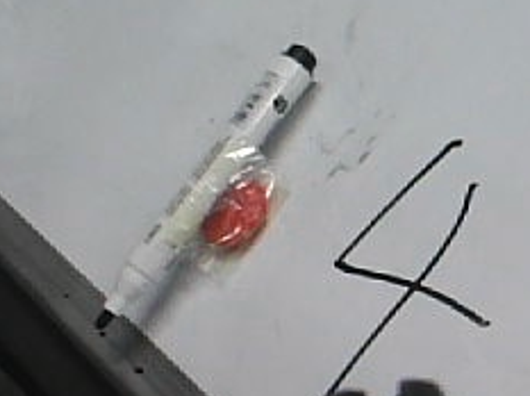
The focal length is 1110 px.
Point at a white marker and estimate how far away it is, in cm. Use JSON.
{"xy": [283, 83], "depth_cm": 42.3}
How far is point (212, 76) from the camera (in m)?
0.48
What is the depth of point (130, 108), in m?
0.50
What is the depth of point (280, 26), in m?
0.47
